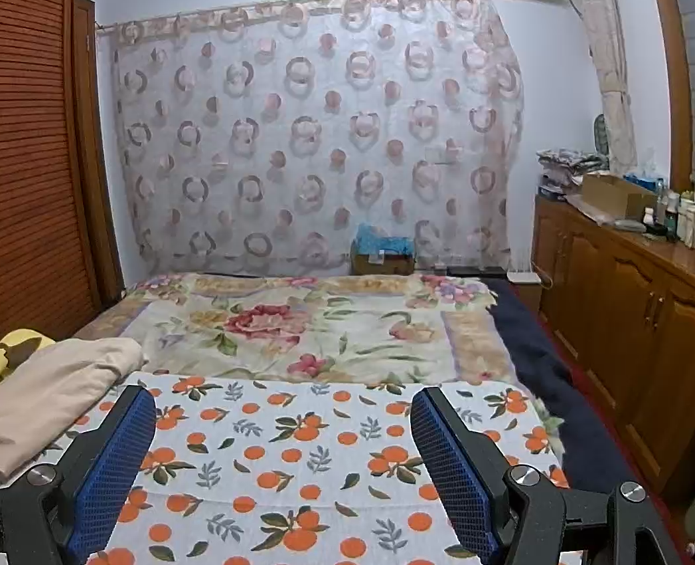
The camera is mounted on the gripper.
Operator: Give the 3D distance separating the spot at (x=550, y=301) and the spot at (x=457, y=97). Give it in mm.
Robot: 1130 mm
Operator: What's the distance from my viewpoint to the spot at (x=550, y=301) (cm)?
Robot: 197.9 cm
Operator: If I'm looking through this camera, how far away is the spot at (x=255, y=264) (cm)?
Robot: 224.8 cm
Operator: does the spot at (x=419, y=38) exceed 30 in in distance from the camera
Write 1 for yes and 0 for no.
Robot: 1
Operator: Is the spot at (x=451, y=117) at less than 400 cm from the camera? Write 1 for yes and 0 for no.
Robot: 1
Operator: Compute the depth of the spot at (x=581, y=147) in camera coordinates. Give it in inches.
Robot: 77.0 in
